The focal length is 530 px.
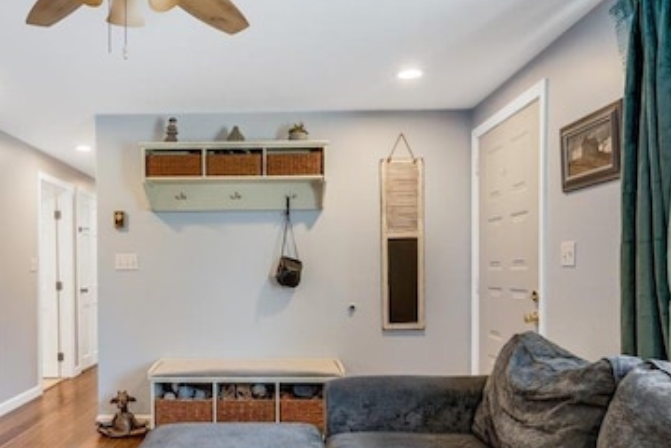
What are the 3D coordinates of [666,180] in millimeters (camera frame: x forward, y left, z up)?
(1985, -1085, 131)

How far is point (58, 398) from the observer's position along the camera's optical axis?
4479 mm

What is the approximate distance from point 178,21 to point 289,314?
214cm

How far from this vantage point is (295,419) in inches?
133

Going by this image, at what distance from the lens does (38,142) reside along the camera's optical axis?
463cm

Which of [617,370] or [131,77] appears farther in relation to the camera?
[131,77]

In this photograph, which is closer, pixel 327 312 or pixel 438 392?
pixel 438 392

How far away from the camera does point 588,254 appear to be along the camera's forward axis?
2668 mm

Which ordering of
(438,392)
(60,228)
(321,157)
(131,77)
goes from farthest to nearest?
(60,228), (321,157), (131,77), (438,392)

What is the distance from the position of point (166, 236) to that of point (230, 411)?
1356 millimetres

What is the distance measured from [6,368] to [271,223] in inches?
100

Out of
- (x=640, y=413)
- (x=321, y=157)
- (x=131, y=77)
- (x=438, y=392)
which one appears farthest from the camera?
(x=321, y=157)

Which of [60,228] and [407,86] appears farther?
[60,228]

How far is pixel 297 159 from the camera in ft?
12.3

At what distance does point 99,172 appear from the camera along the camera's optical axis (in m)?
3.79

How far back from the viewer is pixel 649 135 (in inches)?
80.2

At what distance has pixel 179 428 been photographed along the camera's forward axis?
2.19 meters

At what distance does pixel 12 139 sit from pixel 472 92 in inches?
146

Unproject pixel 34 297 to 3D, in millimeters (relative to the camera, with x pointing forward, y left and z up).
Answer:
(4610, 2819, -682)

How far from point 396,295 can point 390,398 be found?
166 cm

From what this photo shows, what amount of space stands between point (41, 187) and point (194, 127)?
2182 mm

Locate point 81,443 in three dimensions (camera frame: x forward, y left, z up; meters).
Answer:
(3.28, 1.72, -1.48)

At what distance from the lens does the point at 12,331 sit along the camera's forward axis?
4142 millimetres
